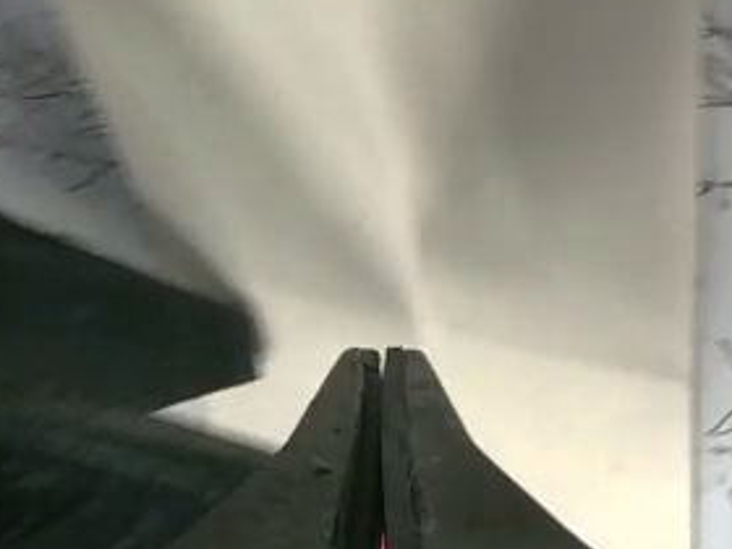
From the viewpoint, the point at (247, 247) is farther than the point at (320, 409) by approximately 2.7 inches.
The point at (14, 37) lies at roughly 7.4 inches from the camera.
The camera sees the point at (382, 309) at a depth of 7.1 inches.
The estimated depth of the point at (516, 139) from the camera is 5.9 inches.
